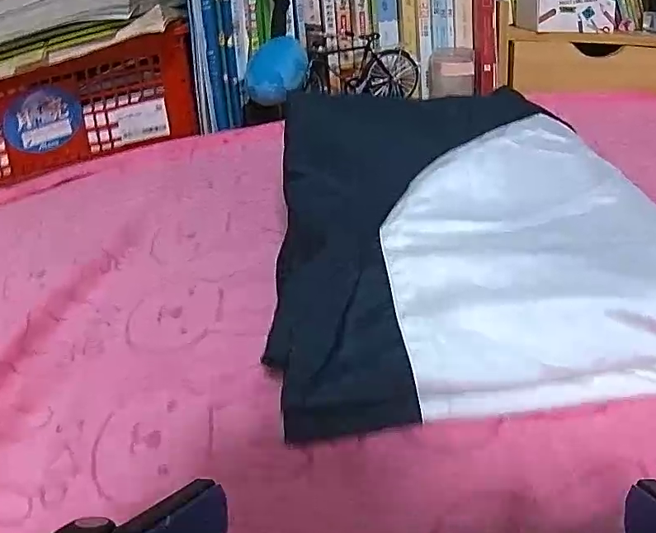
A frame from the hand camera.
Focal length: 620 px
the red crate seen at column 54, row 124 or the pink cloth-covered table seen at column 21, row 315 farther away: the red crate
nearer item, point column 400, row 168 vs point column 365, row 423: point column 365, row 423
the small bicycle model seen at column 361, row 68 depth: 0.703 m
farther one between point column 601, row 243 and point column 5, row 219: point column 5, row 219
foreground pick, point column 422, row 191 vs point column 191, row 144: point column 422, row 191
estimated 3D distance, the red crate seen at column 54, row 124 to the small bicycle model seen at column 361, row 68: 0.362 m
